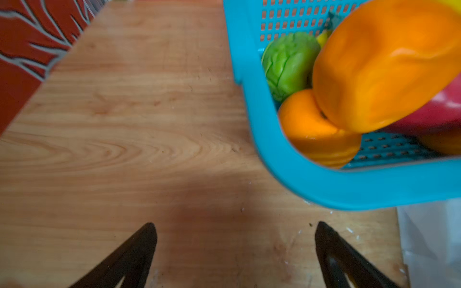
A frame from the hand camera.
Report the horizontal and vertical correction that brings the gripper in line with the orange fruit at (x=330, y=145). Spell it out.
right by seventy-seven millimetres and up by twenty-six millimetres
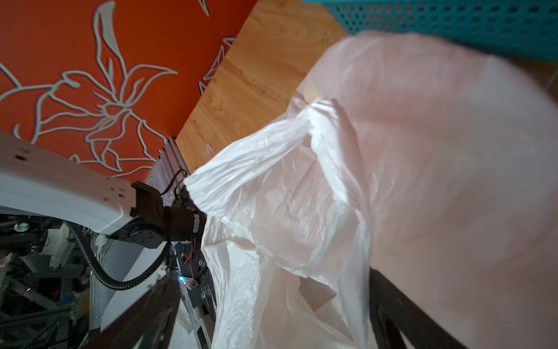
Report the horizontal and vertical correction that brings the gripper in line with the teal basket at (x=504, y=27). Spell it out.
right by one hundred eighty-nine millimetres and up by one hundred twelve millimetres
